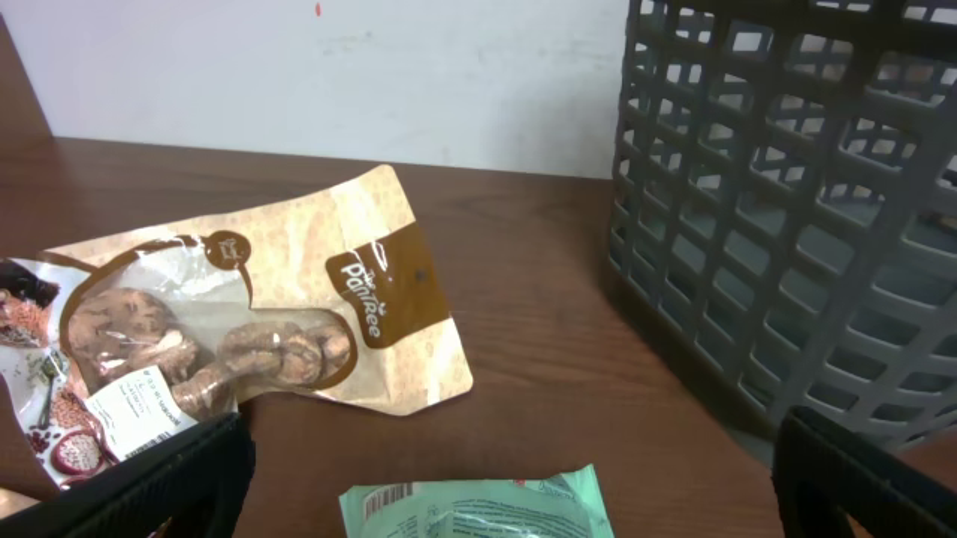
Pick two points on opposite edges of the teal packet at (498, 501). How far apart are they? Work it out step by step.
Physical span ≈ 12.4 cm
Opposite edges: (340, 501), (601, 501)
Apparent span = 601 − 340 = 261 px
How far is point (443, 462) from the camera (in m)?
0.26
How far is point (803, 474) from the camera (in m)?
0.08
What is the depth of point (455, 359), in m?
0.29
